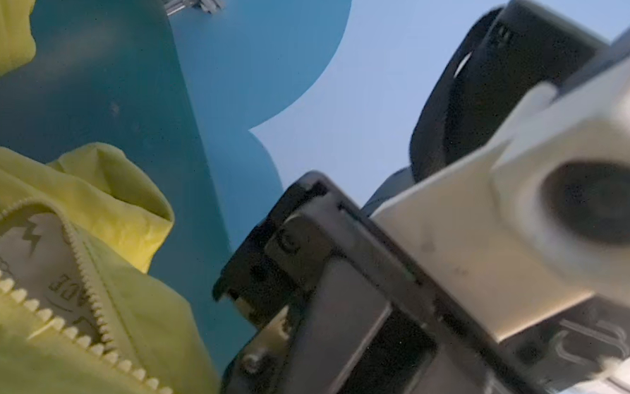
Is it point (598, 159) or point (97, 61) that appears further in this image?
point (97, 61)

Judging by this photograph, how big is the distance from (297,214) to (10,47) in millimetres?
253

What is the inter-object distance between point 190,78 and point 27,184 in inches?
23.82

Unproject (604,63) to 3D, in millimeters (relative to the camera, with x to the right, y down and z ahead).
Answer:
(52, -23, 103)

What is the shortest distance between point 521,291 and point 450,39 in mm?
712

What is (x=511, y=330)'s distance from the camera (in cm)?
14.4

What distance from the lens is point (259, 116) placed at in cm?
81.0

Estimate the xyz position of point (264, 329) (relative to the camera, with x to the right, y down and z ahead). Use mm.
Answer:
(-16, 38, 141)

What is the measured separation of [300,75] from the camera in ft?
2.640

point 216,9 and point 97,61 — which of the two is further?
point 216,9

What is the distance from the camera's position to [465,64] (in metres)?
0.202

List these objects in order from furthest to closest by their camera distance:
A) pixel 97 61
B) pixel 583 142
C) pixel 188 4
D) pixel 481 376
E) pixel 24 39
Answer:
pixel 188 4 → pixel 97 61 → pixel 24 39 → pixel 481 376 → pixel 583 142

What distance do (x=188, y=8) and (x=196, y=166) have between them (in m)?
0.289

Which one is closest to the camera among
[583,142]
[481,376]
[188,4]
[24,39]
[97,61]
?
[583,142]

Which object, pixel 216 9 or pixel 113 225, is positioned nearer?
pixel 113 225

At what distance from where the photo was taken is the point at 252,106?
0.811 m

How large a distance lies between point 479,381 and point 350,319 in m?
0.034

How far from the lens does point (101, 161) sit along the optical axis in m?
0.337

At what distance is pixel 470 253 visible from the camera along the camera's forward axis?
0.443 ft

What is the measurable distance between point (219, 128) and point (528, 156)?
75.5cm

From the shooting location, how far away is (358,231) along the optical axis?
0.451 ft

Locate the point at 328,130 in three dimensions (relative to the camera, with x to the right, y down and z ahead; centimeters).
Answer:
(1.3, -9.8, 80.3)

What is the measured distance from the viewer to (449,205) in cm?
13.2
